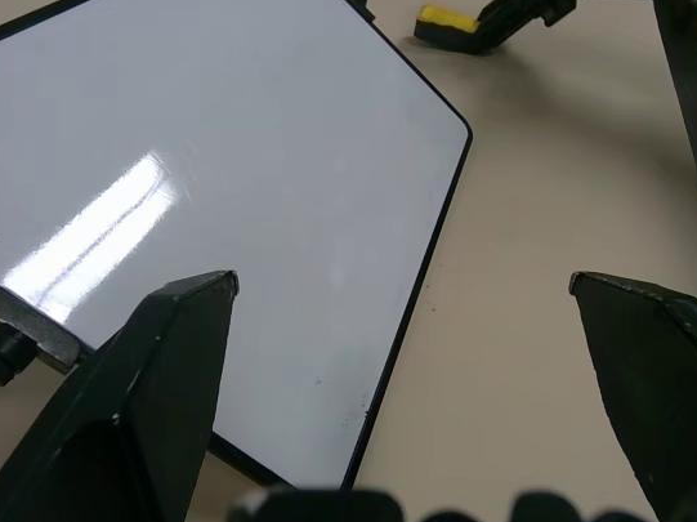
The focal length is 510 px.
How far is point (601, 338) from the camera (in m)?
0.09
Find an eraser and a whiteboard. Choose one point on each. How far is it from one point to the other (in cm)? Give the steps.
Eraser: at (450, 22), depth ≈ 45.7 cm
Whiteboard: at (210, 177), depth ≈ 20.6 cm
Gap in the image plane ≈ 22.4 cm
Depth gap = 45.7 - 20.6 = 25.1 cm
Distance = √(gap in the image plane² + depth gap²) = √(22.4² + 25.1²) = 33.6 cm
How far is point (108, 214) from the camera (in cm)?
17.3
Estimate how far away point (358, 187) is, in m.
0.26
